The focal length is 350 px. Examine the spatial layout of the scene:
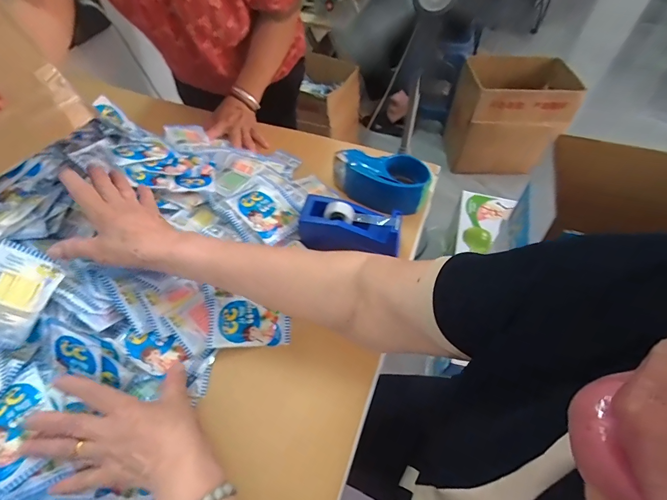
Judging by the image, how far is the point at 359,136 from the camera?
166.1 cm

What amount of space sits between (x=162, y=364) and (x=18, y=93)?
1.070ft

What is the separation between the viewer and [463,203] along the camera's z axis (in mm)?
1178

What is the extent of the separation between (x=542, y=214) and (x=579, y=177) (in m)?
0.14

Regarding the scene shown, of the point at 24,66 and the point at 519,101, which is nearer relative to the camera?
the point at 24,66

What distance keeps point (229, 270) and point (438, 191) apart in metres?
1.26

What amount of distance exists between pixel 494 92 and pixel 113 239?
128.3 centimetres

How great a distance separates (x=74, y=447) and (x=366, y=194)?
1.618 ft

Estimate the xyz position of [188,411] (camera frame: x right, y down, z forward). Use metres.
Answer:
(-0.150, 0.167, 0.360)

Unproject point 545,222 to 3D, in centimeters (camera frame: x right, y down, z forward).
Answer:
(35.1, -4.5, 58.0)

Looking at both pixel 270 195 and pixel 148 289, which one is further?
pixel 270 195

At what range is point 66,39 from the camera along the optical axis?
1.998ft

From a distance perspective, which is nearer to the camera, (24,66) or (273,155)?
(24,66)

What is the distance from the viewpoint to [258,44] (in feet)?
2.40

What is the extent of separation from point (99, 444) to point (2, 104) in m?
0.35

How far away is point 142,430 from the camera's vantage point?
12.74 inches

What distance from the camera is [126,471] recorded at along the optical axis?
32.8 cm

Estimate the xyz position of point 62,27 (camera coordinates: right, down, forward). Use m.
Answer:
(-0.463, -0.380, 0.596)

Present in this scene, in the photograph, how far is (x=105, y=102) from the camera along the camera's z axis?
611 mm

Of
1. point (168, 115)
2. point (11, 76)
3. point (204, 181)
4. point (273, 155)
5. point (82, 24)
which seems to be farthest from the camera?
point (82, 24)

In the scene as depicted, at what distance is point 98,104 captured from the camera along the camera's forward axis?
1.988 feet

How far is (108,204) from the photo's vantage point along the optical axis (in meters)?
0.41

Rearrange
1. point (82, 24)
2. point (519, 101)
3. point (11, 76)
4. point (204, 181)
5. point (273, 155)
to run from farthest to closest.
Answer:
point (519, 101) > point (82, 24) > point (273, 155) > point (204, 181) > point (11, 76)
